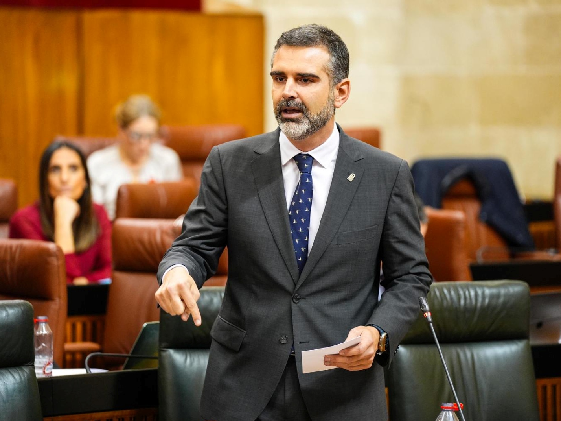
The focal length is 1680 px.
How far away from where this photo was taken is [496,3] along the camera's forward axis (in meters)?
14.0

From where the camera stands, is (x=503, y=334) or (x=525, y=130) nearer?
(x=503, y=334)

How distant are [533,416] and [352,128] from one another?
22.1 feet

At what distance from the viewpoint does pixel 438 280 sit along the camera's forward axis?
778 cm

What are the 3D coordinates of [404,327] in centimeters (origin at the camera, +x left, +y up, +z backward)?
(-26, -25, -355)

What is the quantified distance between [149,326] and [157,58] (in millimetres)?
7601

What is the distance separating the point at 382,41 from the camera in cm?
1430

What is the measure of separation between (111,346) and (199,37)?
654 centimetres

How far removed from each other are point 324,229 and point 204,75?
963cm

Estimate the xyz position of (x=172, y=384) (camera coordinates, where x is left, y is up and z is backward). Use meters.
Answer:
(0.31, -0.50, -4.79)

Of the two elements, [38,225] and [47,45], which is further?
[47,45]

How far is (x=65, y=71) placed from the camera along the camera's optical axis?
1252 cm

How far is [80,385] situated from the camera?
4.80 m

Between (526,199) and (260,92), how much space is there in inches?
89.7

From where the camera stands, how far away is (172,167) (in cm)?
1047

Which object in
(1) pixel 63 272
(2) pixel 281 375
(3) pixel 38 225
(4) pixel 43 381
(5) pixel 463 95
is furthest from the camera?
(5) pixel 463 95

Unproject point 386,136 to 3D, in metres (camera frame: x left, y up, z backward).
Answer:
(-0.92, 0.64, -14.61)

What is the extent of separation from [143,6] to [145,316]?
662 cm

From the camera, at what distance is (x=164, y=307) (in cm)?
322

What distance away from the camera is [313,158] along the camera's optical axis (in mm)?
3723

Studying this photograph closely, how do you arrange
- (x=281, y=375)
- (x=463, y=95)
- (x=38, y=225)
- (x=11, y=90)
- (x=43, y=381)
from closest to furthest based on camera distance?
(x=281, y=375) < (x=43, y=381) < (x=38, y=225) < (x=11, y=90) < (x=463, y=95)

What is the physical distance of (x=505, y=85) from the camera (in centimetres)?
1413
